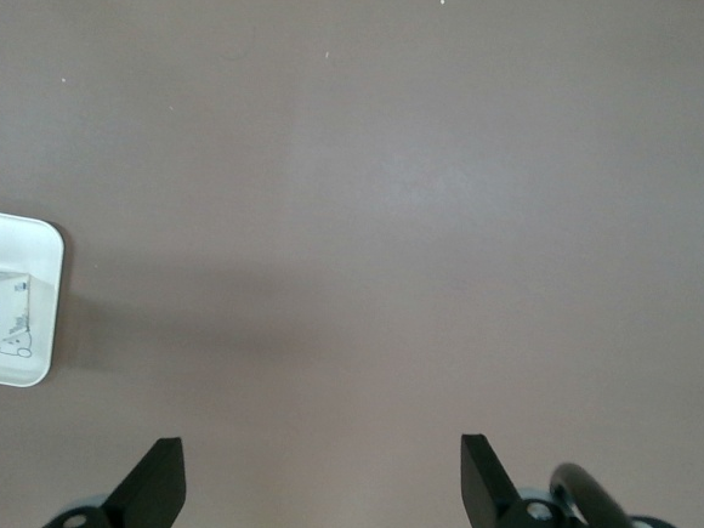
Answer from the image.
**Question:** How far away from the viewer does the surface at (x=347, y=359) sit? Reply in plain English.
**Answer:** The camera is separated from the surface at (x=347, y=359) by 24.4 in.

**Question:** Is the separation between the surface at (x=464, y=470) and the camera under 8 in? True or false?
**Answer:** true

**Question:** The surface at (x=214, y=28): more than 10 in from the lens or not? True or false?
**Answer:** true

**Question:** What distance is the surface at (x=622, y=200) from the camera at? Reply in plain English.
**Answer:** Relative to the camera, the surface at (x=622, y=200) sits at a depth of 23.9 in.

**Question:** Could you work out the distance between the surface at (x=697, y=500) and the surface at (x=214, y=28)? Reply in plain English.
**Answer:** A straight line from the surface at (x=697, y=500) to the surface at (x=214, y=28) would be 35.7 in long.

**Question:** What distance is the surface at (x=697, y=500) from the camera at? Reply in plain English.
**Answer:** The camera sees the surface at (x=697, y=500) at a depth of 25.6 in.

